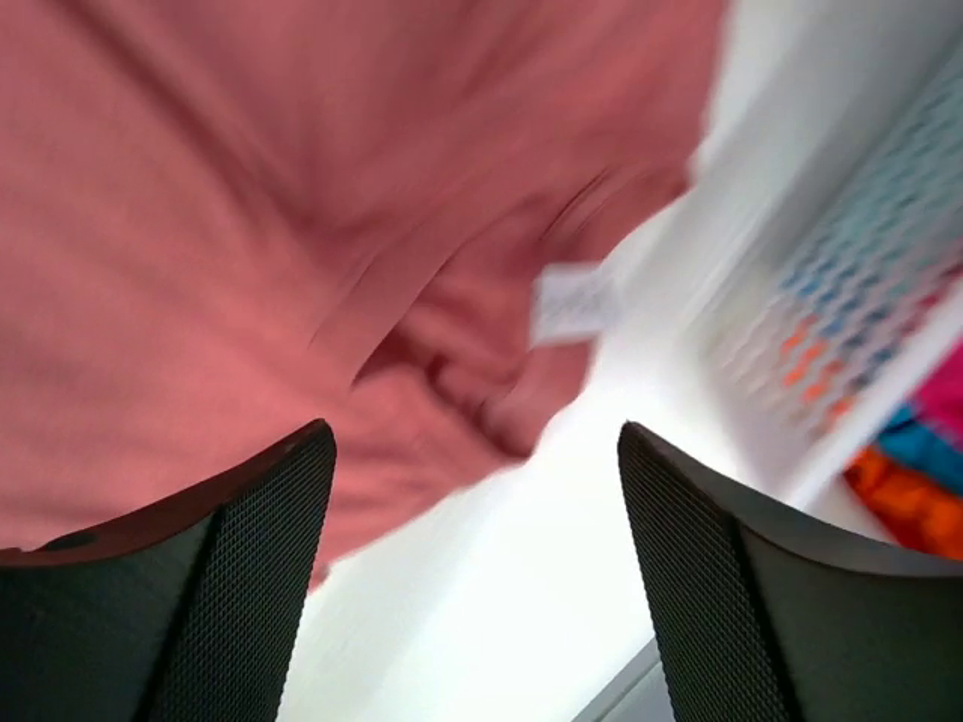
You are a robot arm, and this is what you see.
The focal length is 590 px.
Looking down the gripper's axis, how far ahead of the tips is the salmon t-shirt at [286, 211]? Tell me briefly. Approximately 90 mm.
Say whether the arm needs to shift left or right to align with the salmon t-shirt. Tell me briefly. The salmon t-shirt? left.
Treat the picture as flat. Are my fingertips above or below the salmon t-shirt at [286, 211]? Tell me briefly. The fingertips appear below the salmon t-shirt at [286, 211] in the picture.
